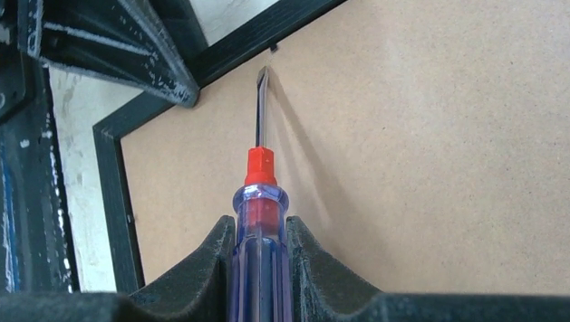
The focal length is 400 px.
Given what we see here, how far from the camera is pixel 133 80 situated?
8.20 inches

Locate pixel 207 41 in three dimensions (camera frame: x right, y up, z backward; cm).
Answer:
(-5.0, 7.7, -25.4)

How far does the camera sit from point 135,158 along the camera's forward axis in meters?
0.239

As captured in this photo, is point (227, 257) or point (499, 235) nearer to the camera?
point (227, 257)

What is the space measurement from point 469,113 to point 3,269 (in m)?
0.350

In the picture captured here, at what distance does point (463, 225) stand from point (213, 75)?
0.147 m

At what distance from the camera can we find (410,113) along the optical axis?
17.1 centimetres

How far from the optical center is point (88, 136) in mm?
294

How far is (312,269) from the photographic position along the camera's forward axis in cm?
9.1

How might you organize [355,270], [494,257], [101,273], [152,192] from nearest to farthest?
1. [494,257]
2. [355,270]
3. [152,192]
4. [101,273]

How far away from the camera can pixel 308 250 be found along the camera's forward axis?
0.105 m

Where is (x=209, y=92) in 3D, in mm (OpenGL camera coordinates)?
(-43, 38, -223)

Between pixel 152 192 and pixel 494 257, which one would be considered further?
pixel 152 192

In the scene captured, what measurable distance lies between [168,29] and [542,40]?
0.178 meters

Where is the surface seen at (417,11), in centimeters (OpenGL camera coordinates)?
(5.8, 6.6, -17.9)

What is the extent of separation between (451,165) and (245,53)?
119 mm

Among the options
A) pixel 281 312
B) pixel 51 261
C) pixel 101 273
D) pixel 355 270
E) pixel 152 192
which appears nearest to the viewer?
pixel 281 312

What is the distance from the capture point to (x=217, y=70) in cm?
21.9

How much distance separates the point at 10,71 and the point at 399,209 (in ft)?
1.161

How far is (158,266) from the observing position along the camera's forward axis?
21.5cm

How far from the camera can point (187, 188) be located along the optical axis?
21.7 centimetres
